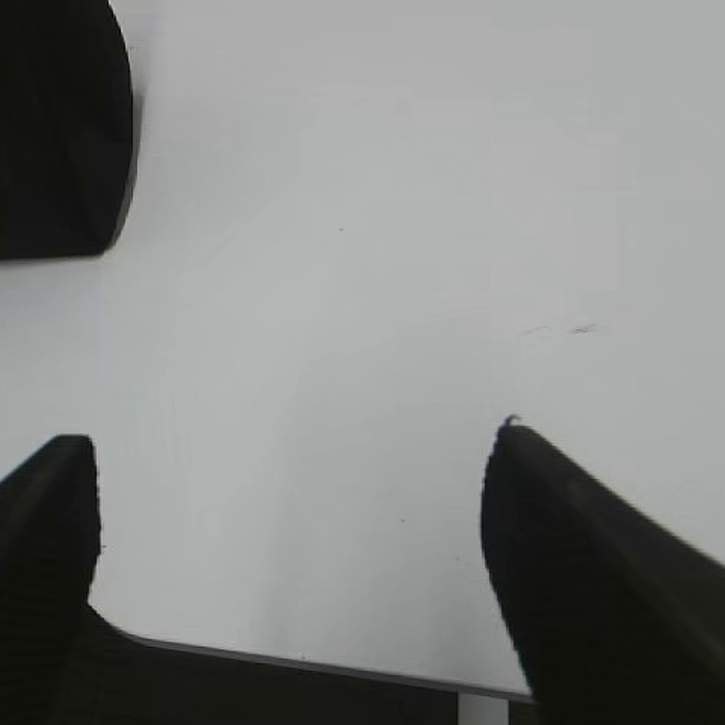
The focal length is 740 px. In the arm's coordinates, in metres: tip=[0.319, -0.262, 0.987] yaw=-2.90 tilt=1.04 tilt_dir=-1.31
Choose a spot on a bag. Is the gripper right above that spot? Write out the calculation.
Bag: at (11, 136)
Where the gripper would land: (307, 711)
Gap right in the picture ~ -0.134 m
Gap up in the picture ~ 0.234 m
Picture right, in the arm's axes = (cos(yaw), sin(yaw)) = (cos(-2.90), sin(-2.90)) = (-0.971, -0.239)
Picture up, in the arm's axes = (-sin(yaw), cos(yaw)) = (0.239, -0.971)
Move = gap right * picture right + gap up * picture up = -0.134 * (-0.971, -0.239) + 0.234 * (0.239, -0.971) = (0.186, -0.195) m
New position = tip + move = (0.319, -0.262) + (0.186, -0.195) = (0.505, -0.457) m
Distance to move = sqrt(0.186**2 + (-0.195)**2) = 0.269 m
Lined up (within 0.02 m)? 0.269 >= 0.02, so no
